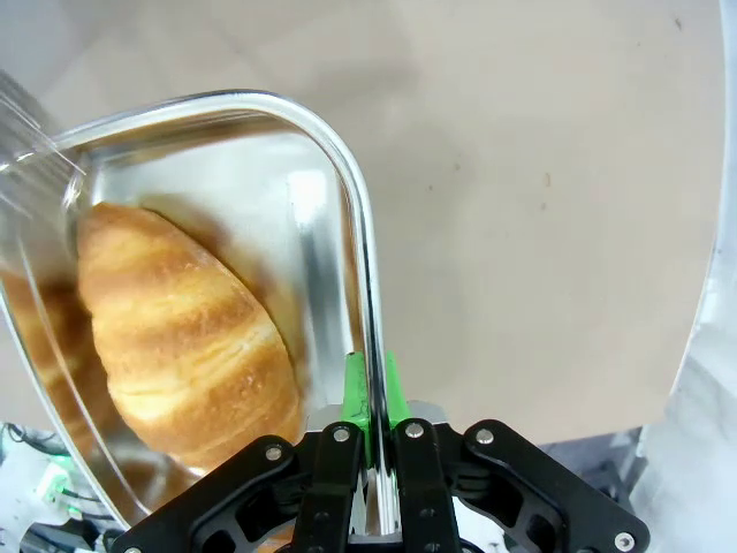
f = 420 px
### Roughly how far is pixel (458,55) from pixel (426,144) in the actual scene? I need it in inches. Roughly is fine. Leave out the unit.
3

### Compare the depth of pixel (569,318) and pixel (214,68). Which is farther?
pixel (569,318)

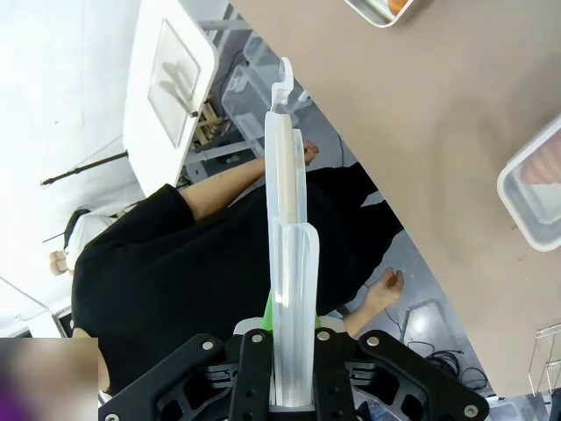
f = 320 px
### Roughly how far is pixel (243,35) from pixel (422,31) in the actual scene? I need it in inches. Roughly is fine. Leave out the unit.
69

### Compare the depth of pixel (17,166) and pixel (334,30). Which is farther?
pixel (17,166)

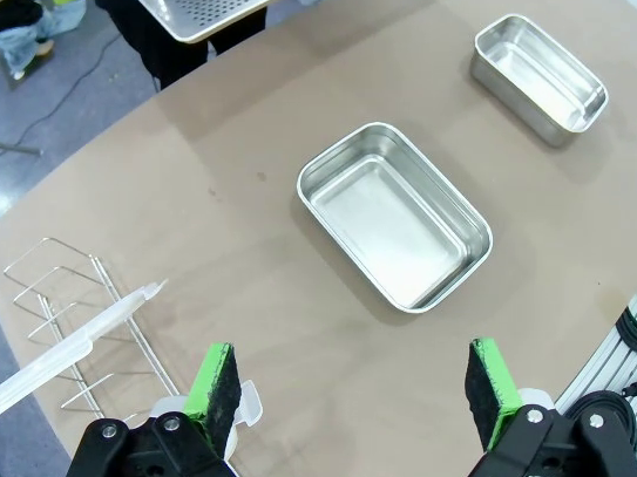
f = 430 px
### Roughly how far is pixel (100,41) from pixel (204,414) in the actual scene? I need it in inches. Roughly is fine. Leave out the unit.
84

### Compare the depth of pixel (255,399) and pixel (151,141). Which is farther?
pixel (151,141)

